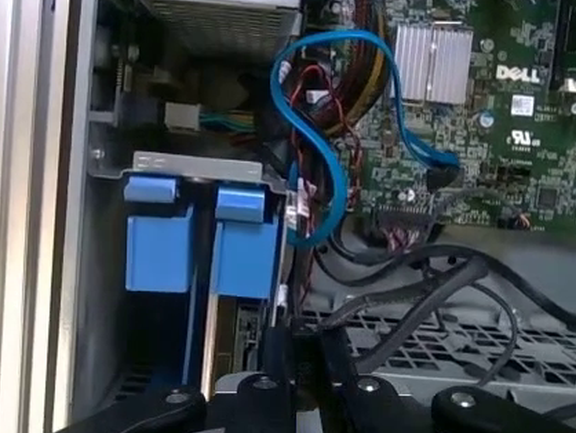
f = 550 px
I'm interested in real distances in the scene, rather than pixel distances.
direct distance pixel (x=10, y=95)–pixel (x=84, y=368):
20 cm.
pixel (x=324, y=400) or pixel (x=363, y=157) farther away:
Pixel (x=363, y=157).
pixel (x=10, y=95) depth beyond pixel (x=536, y=419):
23 cm.
pixel (x=84, y=368) or pixel (x=54, y=326) in front:
Pixel (x=54, y=326).
depth to pixel (x=409, y=130):
32 cm.
